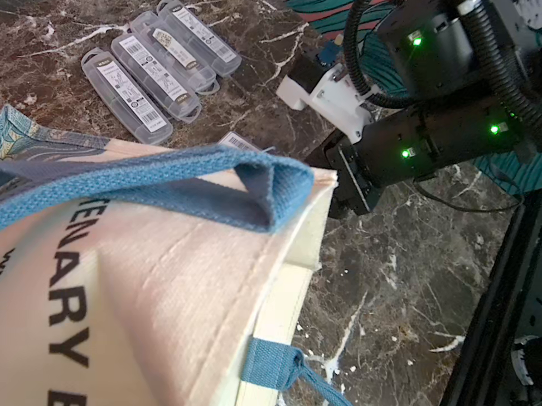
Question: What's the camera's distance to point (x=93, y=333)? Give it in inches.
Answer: Somewhere near 3.9 in.

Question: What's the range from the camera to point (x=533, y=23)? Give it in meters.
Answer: Around 0.612 m.

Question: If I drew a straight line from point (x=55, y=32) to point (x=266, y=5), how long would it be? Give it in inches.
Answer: Best guess: 14.2 in.

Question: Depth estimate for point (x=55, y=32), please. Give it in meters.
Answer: Maybe 0.442 m.

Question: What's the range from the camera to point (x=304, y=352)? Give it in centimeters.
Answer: The depth is 39.6 cm.

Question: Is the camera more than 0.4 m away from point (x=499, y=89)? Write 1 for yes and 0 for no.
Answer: 0

